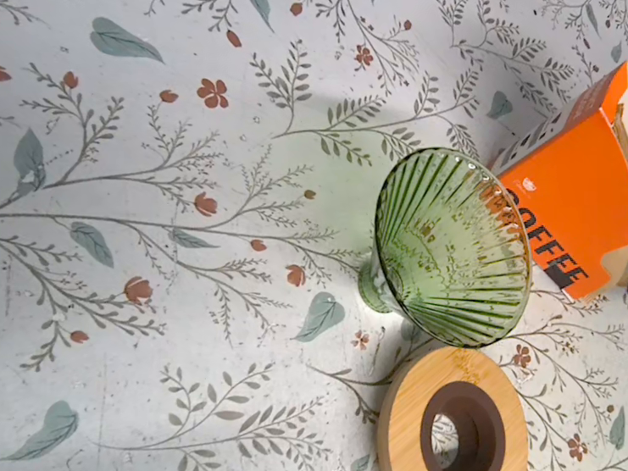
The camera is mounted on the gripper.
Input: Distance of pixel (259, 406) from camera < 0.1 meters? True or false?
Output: false
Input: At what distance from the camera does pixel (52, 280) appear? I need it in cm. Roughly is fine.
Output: ~28 centimeters
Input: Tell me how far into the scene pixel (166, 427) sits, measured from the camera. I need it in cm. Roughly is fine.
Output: ~27 centimeters
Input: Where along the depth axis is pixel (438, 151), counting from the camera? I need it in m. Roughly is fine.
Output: ~0.28 meters
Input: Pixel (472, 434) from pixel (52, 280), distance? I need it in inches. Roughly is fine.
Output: ~9 inches
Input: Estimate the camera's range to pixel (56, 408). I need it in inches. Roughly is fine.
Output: ~10 inches
